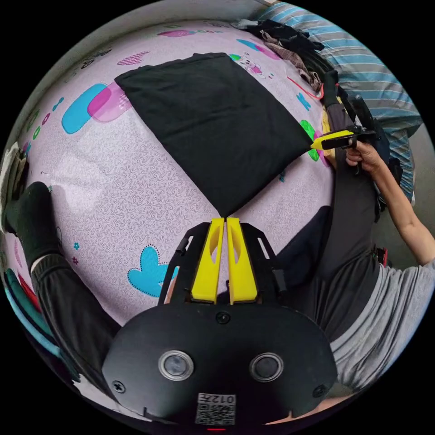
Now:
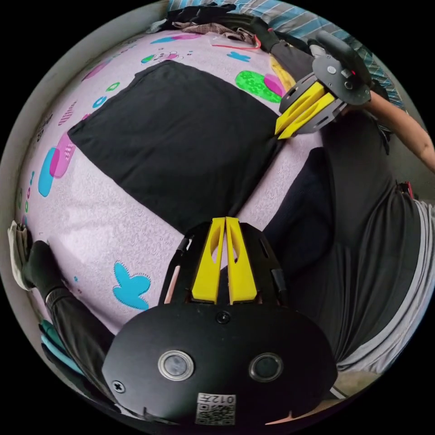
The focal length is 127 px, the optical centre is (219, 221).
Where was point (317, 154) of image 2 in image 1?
[324, 210]
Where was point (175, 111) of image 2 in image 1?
[254, 135]
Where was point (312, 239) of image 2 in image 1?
[301, 269]
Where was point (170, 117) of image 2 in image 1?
[249, 138]
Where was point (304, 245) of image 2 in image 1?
[295, 272]
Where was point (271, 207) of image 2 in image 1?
[285, 240]
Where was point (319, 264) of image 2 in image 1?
[301, 288]
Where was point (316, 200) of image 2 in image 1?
[313, 244]
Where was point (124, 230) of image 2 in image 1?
[172, 218]
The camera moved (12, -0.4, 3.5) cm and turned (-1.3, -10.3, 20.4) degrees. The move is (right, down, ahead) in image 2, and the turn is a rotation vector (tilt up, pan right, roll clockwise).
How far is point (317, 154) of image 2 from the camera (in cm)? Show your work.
Same point in image 1: (324, 210)
Lens distortion: too large to triangulate
Depth by eye ≈ 22.1 cm
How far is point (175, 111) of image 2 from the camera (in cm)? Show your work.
Same point in image 1: (254, 135)
Lens distortion: too large to triangulate
Depth by eye ≈ 16.8 cm
